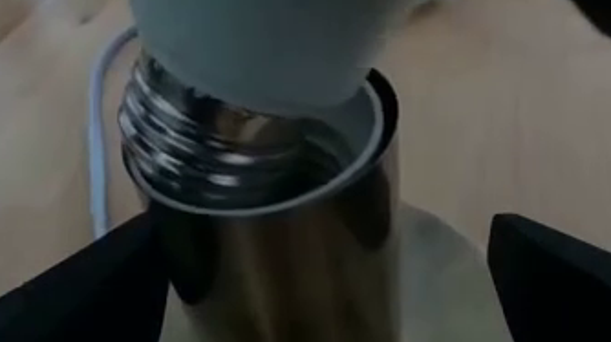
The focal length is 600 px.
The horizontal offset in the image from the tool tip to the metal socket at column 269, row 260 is 1.1cm to the left.
